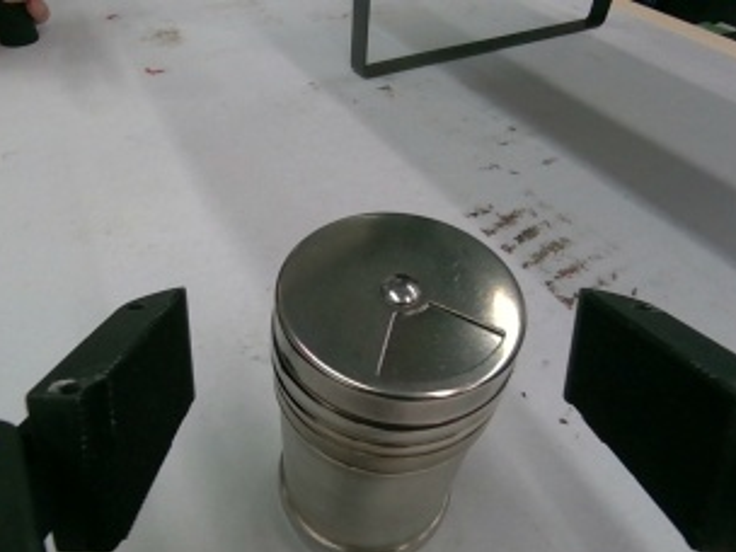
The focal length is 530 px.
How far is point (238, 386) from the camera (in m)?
0.164
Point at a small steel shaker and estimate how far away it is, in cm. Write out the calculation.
Position in the image: (398, 320)
Opposite edges: (278, 386), (498, 396)
Span in the image = √((498 - 278)² + (396 - 386)²) = 220 px
Actual span ≈ 3.5 cm
Distance from the camera = focal length · actual span / span in the image = 530 · 3.5 / 220 = 8.4 cm
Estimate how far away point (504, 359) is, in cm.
7.8
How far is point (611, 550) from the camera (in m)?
0.133
